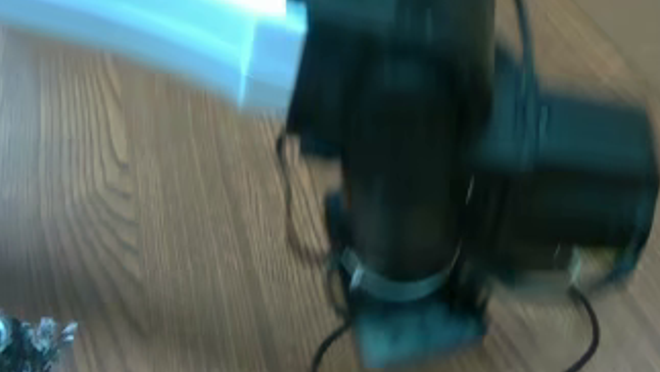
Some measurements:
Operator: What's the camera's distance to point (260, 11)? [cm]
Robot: 20.5cm
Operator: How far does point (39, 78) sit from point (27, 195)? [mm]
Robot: 163mm
